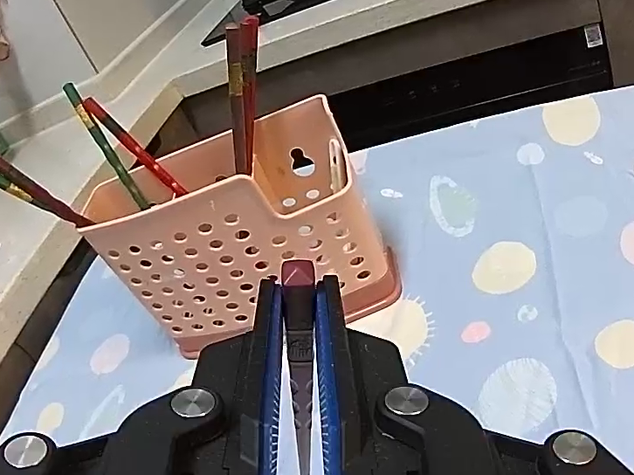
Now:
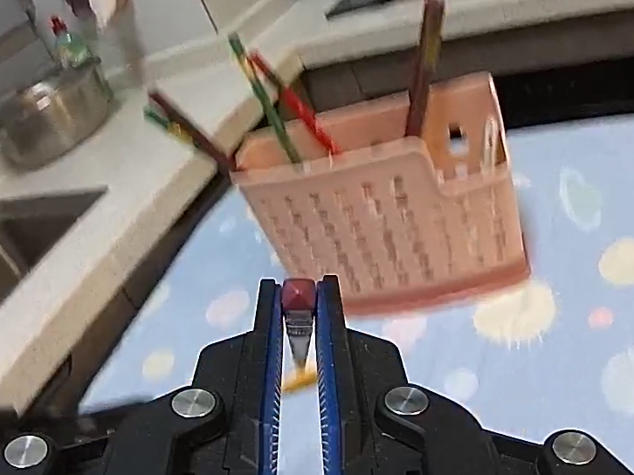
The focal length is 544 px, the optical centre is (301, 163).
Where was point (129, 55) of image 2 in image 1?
[18, 105]
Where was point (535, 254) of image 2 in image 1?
[405, 270]
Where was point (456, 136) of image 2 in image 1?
[301, 162]
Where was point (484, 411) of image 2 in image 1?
hidden
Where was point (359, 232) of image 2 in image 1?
[207, 273]
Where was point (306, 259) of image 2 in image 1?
[165, 302]
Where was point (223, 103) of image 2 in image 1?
hidden
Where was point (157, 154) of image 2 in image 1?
hidden
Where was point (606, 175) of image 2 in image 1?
[479, 177]
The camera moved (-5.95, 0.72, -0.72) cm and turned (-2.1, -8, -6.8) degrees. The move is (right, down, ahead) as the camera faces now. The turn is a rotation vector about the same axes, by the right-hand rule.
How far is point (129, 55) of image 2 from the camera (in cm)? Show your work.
Same point in image 1: (18, 105)
Lens distortion: too large to triangulate
Depth ≈ 107.3 cm
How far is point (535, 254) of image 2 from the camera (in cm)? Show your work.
Same point in image 1: (405, 270)
Lens distortion: too large to triangulate
Depth ≈ 39.1 cm
